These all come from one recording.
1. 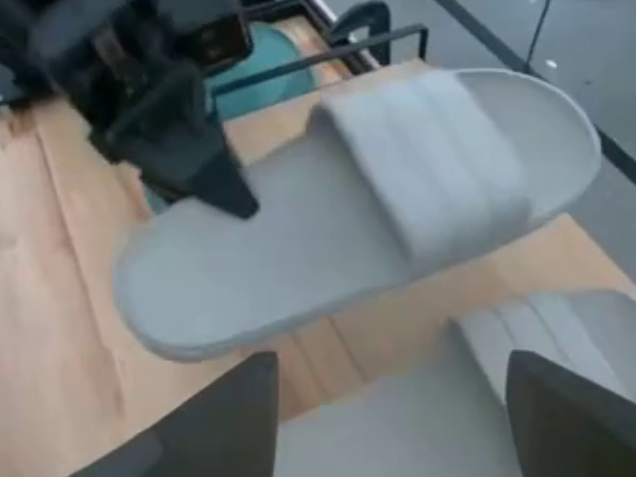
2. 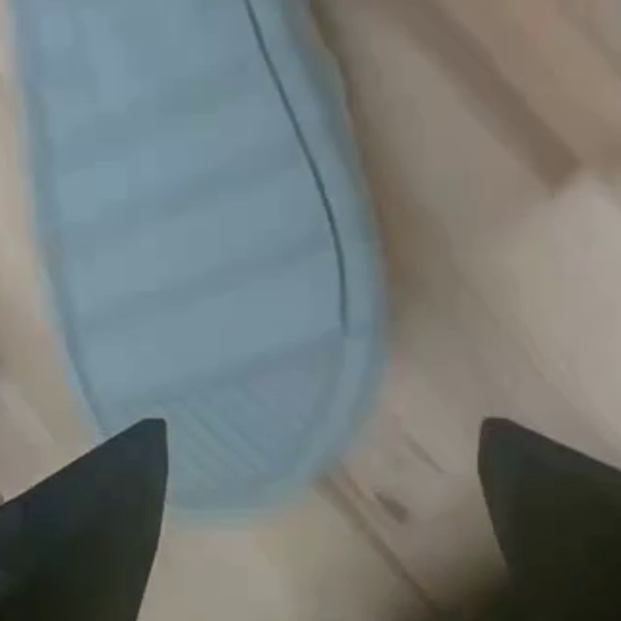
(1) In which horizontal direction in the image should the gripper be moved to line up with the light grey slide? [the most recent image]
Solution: Left
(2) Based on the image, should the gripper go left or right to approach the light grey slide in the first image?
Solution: Right
